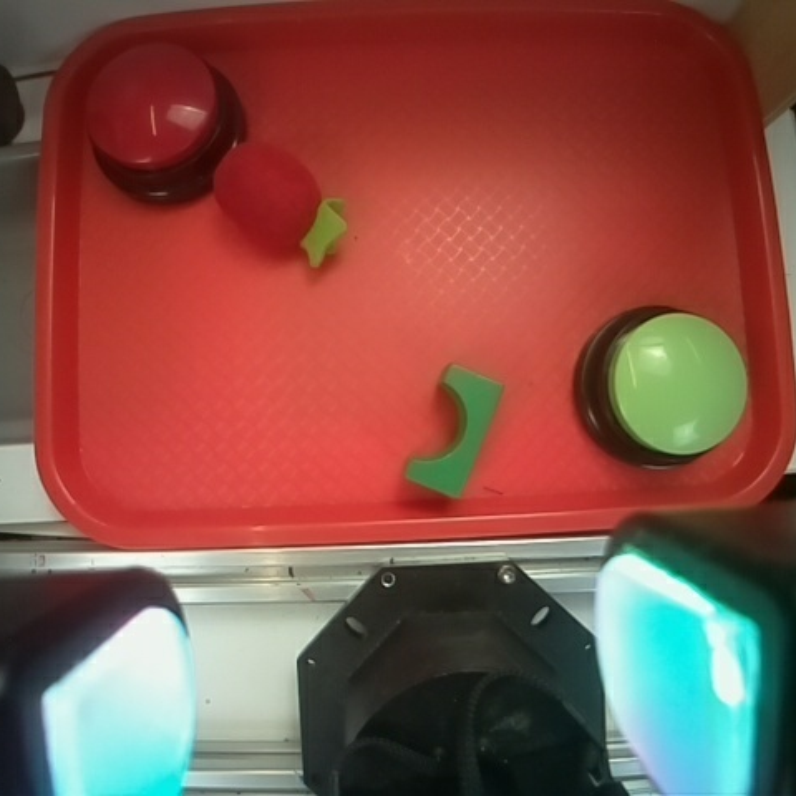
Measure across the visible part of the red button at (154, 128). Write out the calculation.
Actual span: about 8.2 cm
Endpoints: (119, 187), (197, 57)
Span in the image = sqrt((197 - 119)^2 + (187 - 57)^2) = 152 px
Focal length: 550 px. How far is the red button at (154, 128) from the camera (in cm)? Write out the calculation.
Distance from the camera = focal length * actual span / span in the image = 550 * 8.2 / 152 = 29.7 cm
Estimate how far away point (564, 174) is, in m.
0.314
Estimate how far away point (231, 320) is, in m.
0.304
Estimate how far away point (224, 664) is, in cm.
29.3
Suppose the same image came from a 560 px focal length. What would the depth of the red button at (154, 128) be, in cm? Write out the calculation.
Distance from the camera = focal length * actual span / span in the image = 560 * 8.2 / 152 = 30.2 cm
